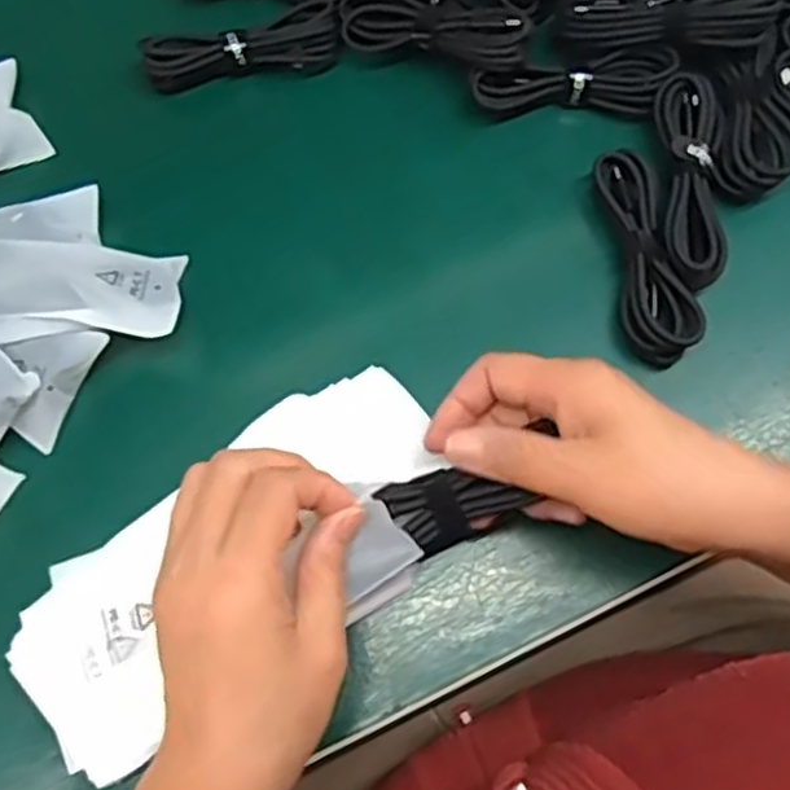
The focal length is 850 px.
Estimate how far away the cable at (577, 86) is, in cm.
45.4
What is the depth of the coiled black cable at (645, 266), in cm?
41.5
